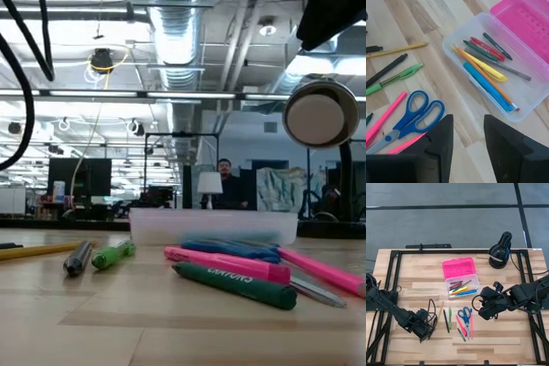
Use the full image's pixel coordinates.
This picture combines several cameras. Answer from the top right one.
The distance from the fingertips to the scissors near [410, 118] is 9 inches.
